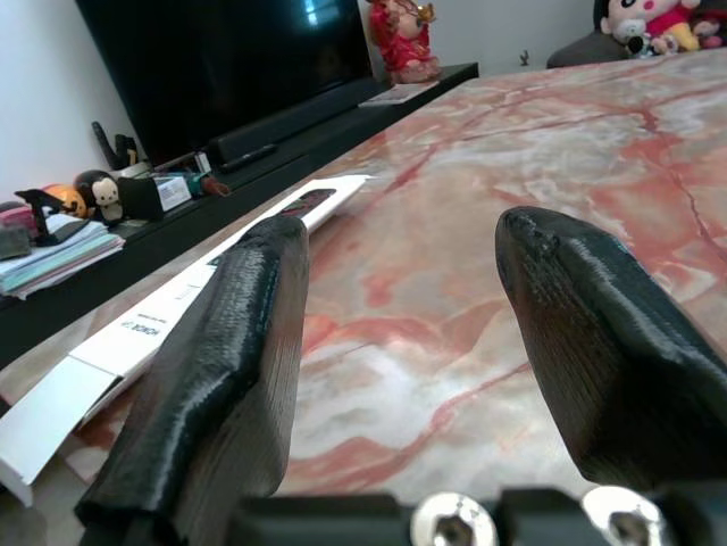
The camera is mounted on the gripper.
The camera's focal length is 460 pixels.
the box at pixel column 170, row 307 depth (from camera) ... 28.7 centimeters
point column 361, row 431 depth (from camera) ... 21.2 centimeters
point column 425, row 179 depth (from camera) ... 47.3 centimeters
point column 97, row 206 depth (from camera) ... 126.8 centimeters
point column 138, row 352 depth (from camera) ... 25.3 centimeters
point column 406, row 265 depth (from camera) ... 33.3 centimeters
